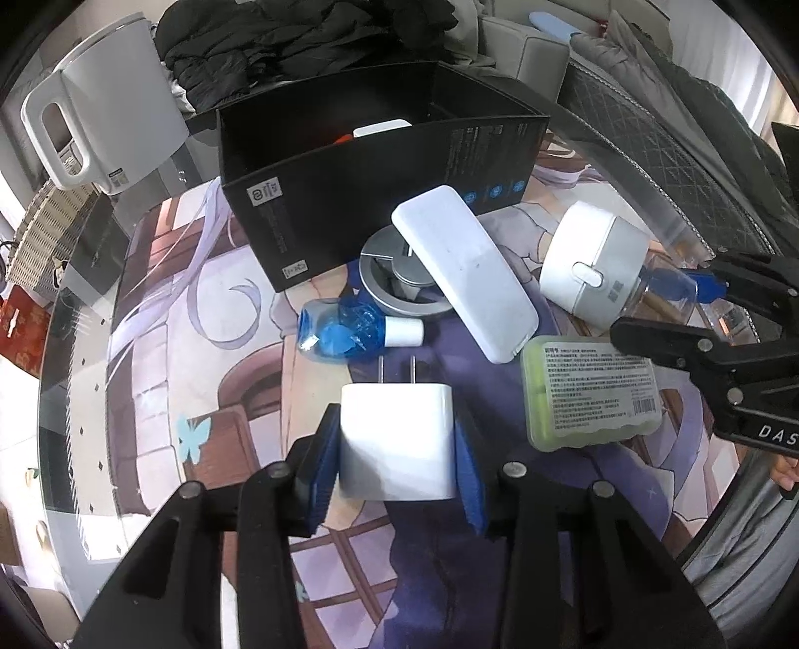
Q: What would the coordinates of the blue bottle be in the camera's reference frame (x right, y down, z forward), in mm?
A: (-23, -1, 129)
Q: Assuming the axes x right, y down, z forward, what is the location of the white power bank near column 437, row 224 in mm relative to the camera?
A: (17, -46, 125)
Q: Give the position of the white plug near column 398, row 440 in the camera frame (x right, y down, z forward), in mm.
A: (0, 37, 100)
